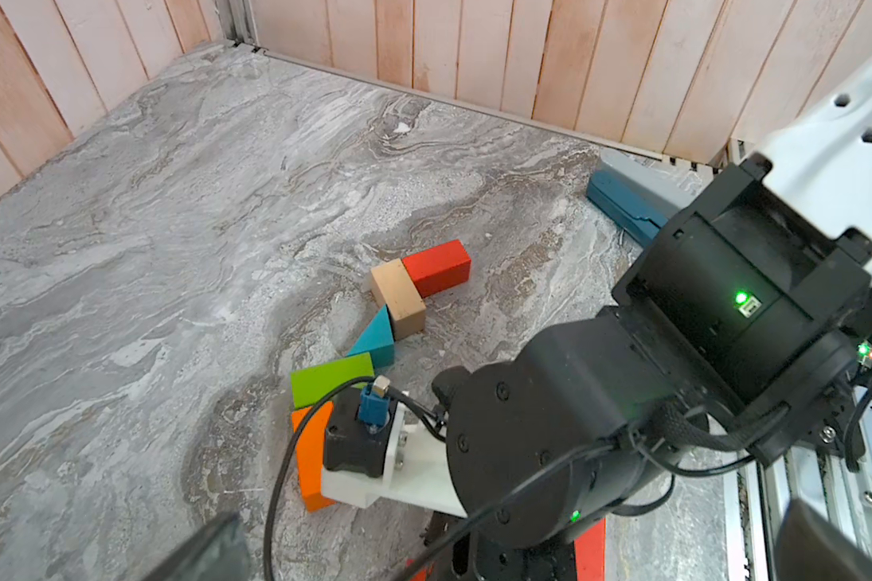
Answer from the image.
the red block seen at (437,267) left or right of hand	Left.
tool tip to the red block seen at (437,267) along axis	36.0 cm.
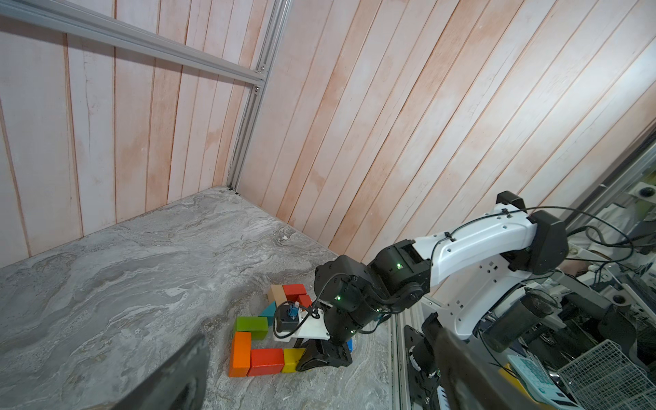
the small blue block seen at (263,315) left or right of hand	Left.
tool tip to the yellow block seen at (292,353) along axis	20.7 cm.
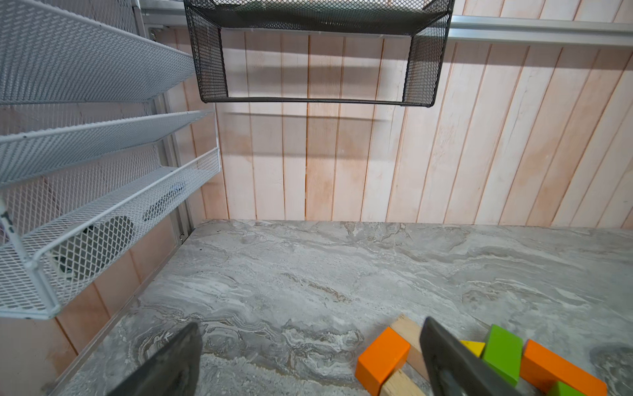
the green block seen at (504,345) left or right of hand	Right.
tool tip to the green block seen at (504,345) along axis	9.3 cm.
